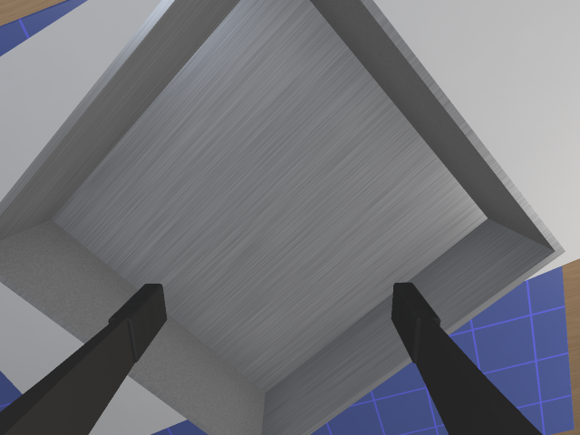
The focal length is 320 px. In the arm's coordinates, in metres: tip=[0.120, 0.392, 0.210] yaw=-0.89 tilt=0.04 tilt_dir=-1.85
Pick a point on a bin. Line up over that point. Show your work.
Bin: pixel (266, 208)
Spot straight below the gripper: (283, 215)
Gap right in the image ≈ -0.013 m
Gap up in the image ≈ 0.006 m
Image right, in the arm's axes = (cos(yaw), sin(yaw)) = (cos(-0.89), sin(-0.89)) = (0.629, -0.777)
Image up, in the arm's axes = (-sin(yaw), cos(yaw)) = (0.777, 0.629)
Move = gap right * image right + gap up * image up = -0.013 * (0.629, -0.777) + 0.006 * (0.777, 0.629) = (-0.004, 0.014) m
Goal = tip + move = (0.120, 0.392) + (-0.004, 0.014) = (0.116, 0.406) m
Length of the move = sqrt((-0.004)^2 + 0.014^2) = 0.015 m
Lined up before the move (within 0.02 m)? 0.015 < 0.02, so yes
